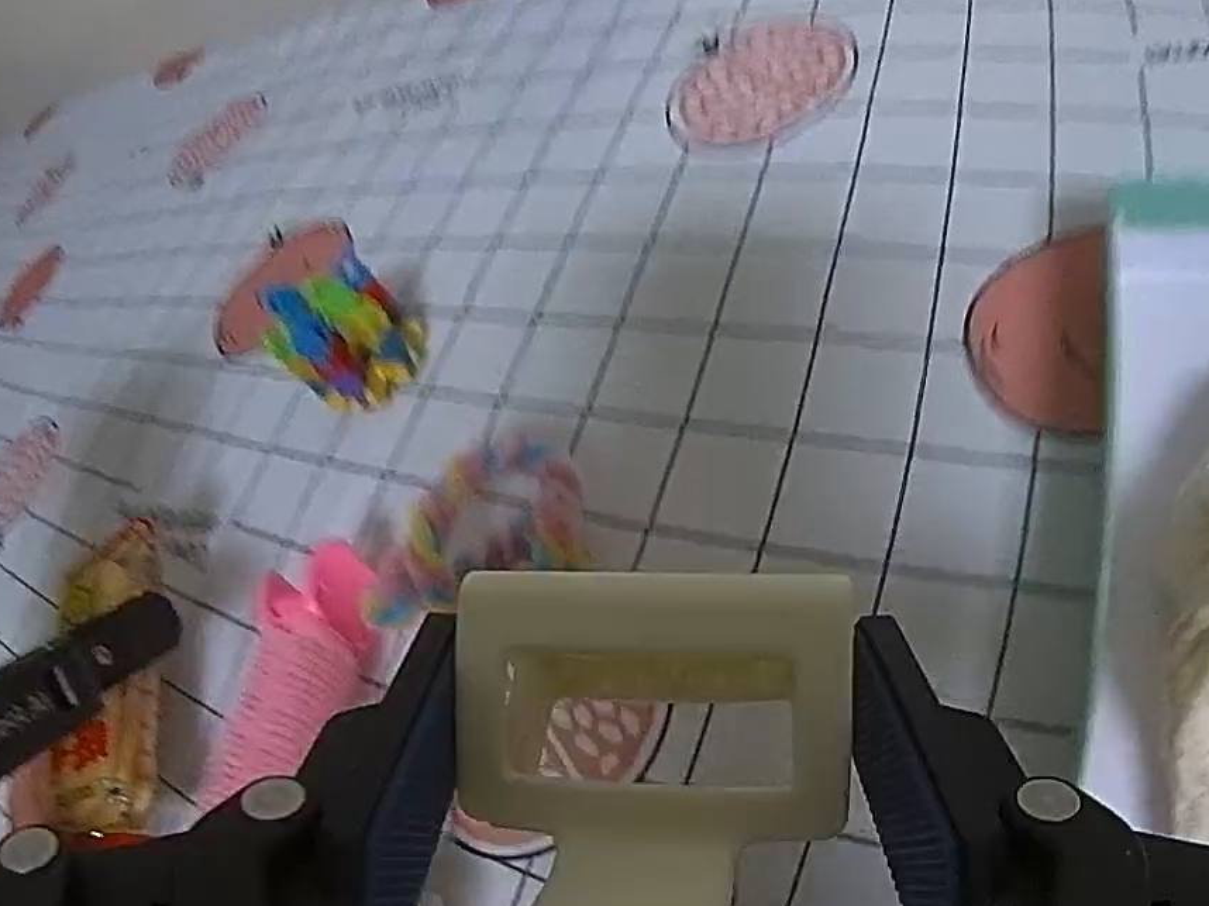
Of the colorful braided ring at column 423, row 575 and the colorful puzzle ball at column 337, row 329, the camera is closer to the colorful braided ring.
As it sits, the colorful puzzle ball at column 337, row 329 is 4.2 centimetres tall.
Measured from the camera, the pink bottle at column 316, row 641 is 19.1 centimetres away.
